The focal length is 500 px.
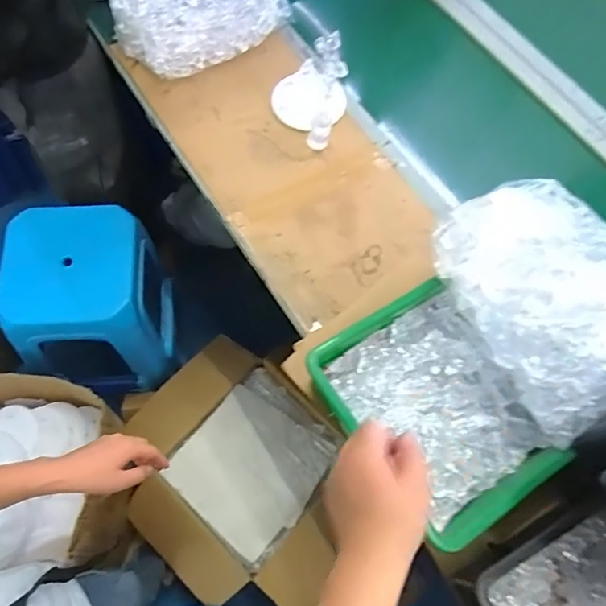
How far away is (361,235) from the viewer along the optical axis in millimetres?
856

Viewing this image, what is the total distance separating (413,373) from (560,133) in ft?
3.627

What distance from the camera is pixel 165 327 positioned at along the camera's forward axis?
135.7 cm

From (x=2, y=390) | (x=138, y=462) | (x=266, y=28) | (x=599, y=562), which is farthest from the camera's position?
(x=2, y=390)

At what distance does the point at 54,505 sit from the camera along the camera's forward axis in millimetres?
1008

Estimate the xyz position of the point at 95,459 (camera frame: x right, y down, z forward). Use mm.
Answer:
(-224, 168, 501)

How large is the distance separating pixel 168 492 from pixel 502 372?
0.765 metres

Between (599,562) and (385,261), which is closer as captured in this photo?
(599,562)

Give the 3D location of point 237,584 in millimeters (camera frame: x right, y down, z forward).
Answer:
(-145, 612, 1048)

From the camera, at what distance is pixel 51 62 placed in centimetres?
89.0

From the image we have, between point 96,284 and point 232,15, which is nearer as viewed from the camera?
point 232,15

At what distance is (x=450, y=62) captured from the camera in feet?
4.756

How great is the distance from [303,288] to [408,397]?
23.7 cm

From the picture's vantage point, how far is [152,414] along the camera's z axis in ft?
3.906

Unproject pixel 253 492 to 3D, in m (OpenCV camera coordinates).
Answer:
(-0.124, 0.457, 1.177)

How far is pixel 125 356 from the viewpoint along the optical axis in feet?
3.873

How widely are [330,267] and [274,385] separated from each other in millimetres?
540

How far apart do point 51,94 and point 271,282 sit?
1.988 ft

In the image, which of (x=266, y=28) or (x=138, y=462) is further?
(x=266, y=28)

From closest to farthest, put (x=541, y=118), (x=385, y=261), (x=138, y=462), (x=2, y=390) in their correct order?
(x=138, y=462)
(x=385, y=261)
(x=2, y=390)
(x=541, y=118)

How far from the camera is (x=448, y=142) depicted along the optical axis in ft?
5.427

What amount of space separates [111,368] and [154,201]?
701mm

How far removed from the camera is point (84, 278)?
3.392 feet
